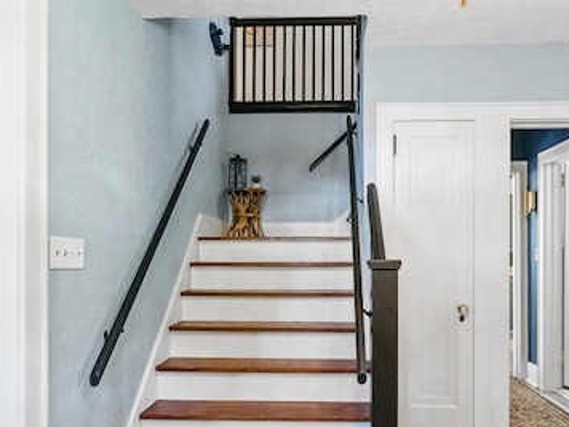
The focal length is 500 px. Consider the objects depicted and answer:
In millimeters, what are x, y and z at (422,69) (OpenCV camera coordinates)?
(835, -856, 3035)

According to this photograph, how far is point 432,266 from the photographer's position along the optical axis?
2968mm

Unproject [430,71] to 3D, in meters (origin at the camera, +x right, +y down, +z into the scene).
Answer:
(0.88, -0.85, 3.03)

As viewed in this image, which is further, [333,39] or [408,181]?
[333,39]

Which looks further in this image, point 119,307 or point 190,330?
point 190,330

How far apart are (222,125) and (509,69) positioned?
8.79ft

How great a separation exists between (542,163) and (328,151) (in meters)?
1.90

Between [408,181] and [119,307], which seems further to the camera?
[408,181]

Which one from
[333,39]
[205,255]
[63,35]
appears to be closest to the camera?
[63,35]

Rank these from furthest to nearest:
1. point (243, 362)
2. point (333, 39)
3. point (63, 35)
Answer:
point (333, 39)
point (243, 362)
point (63, 35)

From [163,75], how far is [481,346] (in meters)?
2.43

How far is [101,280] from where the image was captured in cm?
215

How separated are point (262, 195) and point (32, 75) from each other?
3005mm

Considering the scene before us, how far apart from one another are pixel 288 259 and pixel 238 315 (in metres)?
0.71

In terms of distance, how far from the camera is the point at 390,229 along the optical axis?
9.88 feet

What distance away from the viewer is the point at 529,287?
14.8 ft

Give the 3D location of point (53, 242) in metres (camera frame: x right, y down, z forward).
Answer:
(-0.78, 0.10, 1.77)

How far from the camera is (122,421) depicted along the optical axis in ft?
7.50

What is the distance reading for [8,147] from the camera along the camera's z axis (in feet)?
5.41

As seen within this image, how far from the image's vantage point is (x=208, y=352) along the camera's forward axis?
115 inches

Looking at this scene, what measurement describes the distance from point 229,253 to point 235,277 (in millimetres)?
360

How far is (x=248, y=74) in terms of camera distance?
522 cm

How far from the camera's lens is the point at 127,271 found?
8.00 feet
